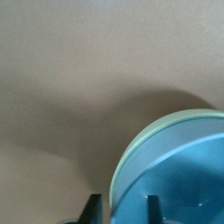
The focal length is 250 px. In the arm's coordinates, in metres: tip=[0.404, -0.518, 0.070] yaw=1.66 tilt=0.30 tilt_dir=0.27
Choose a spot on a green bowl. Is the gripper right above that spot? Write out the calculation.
Green bowl: at (180, 117)
Spot straight below the gripper: (123, 158)
Offset right in the picture ~ 0.040 m
Offset up in the picture ~ 0.060 m
Picture right, in the arm's axes = (cos(yaw), sin(yaw)) = (cos(1.66), sin(1.66)) = (-0.089, 0.996)
Picture up, in the arm's axes = (-sin(yaw), cos(yaw)) = (-0.996, -0.089)
Move = offset right * picture right + offset up * picture up = 0.040 * (-0.089, 0.996) + 0.060 * (-0.996, -0.089) = (-0.063, 0.035) m
Goal = tip + move = (0.404, -0.518) + (-0.063, 0.035) = (0.341, -0.483) m
Length of the move = sqrt((-0.063)**2 + 0.035**2) = 0.072 m
Lined up (within 0.02 m)? 0.072 >= 0.02, so no
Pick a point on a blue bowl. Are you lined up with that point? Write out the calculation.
Blue bowl: at (209, 192)
Spot straight below the gripper: (123, 158)
Offset right in the picture ~ 0.079 m
Offset up in the picture ~ -0.031 m
Picture right, in the arm's axes = (cos(yaw), sin(yaw)) = (cos(1.66), sin(1.66)) = (-0.089, 0.996)
Picture up, in the arm's axes = (-sin(yaw), cos(yaw)) = (-0.996, -0.089)
Move = offset right * picture right + offset up * picture up = 0.079 * (-0.089, 0.996) + (-0.031) * (-0.996, -0.089) = (0.024, 0.081) m
Goal = tip + move = (0.404, -0.518) + (0.024, 0.081) = (0.428, -0.437) m
Length of the move = sqrt(0.024**2 + 0.081**2) = 0.084 m
Lined up (within 0.02 m)? 0.084 >= 0.02, so no
